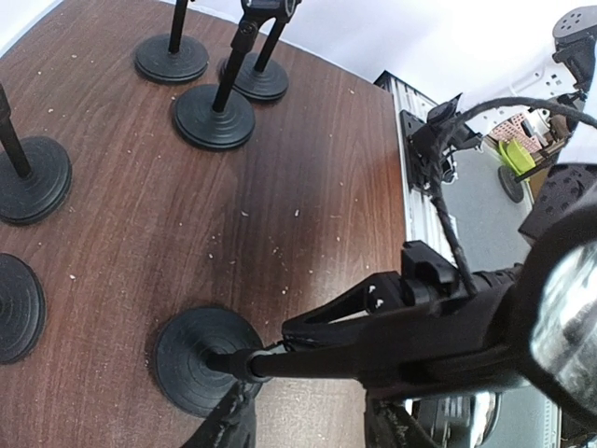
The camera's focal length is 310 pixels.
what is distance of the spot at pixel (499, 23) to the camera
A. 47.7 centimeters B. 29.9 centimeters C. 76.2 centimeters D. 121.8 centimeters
A
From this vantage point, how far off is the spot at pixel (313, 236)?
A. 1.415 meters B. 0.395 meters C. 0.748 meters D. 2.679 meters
B
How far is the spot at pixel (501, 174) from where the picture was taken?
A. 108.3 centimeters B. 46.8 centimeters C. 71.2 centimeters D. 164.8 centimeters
C
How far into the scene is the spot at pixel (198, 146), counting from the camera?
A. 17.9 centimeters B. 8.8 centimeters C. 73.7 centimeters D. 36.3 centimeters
D
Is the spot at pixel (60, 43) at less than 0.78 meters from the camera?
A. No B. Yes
B
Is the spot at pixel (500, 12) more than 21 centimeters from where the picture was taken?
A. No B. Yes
B
